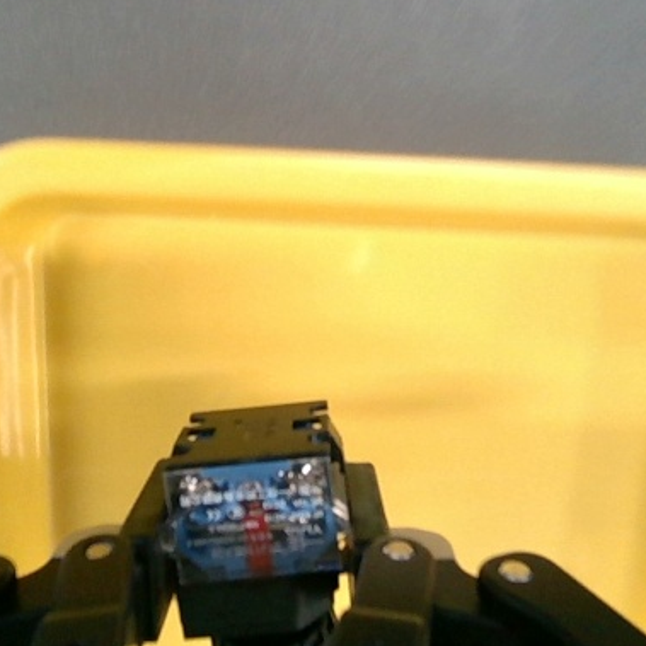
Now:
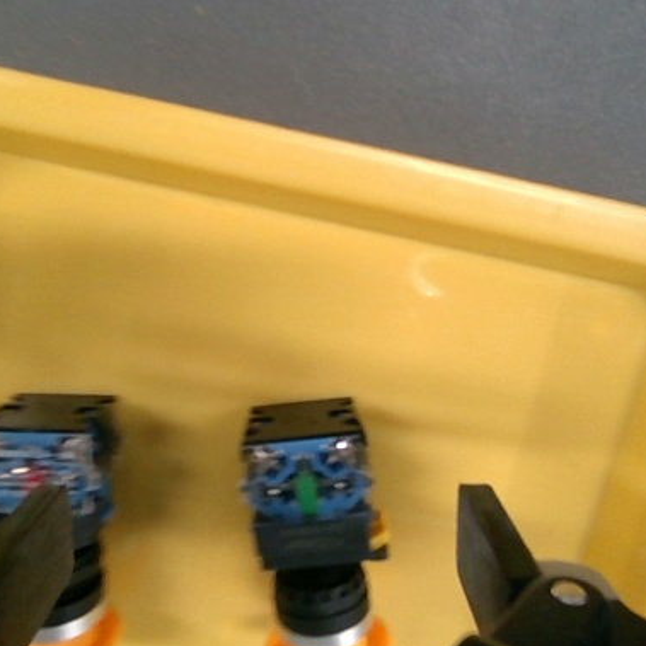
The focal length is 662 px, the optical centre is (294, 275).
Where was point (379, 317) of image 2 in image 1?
[448, 305]
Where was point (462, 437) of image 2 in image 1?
[537, 399]
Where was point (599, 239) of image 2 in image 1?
[642, 206]
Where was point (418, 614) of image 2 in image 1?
hidden
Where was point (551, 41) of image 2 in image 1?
[567, 32]
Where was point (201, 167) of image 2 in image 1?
[282, 200]
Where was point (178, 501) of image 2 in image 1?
hidden
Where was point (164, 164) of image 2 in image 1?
[246, 202]
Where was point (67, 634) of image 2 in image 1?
hidden
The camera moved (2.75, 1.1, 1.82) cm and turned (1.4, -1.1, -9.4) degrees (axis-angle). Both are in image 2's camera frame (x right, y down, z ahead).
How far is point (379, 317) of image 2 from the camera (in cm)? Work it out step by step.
In image 1: (448, 305)
Lens distortion: small
Corrected for the turn = (448, 305) rotated by (-1.4, 1.1, 9.4) degrees = (453, 347)
Shift in x = 453 − 379 = 74 px
Pixels from centre = 453 − 294 = 159 px
Depth = (focal length × move right − pixels from centre × move ahead) / shift = (662 × 2.75 − 159 × 1.82) / 74 = (1820.5 − 289.38) / 74 = 1531.12 / 74 = 20.7 cm
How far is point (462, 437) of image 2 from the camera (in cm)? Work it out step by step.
In image 1: (537, 399)
Lens distortion: small
Corrected for the turn = (537, 399) rotated by (-1.4, 1.1, 9.4) degrees = (528, 456)
Shift in x = 528 − 462 = 66 px
Pixels from centre = 528 − 294 = 234 px
Depth = (focal length × move right − pixels from centre × move ahead) / shift = (662 × 2.75 − 234 × 1.82) / 66 = (1820.5 − 425.88) / 66 = 1394.62 / 66 = 21.1 cm
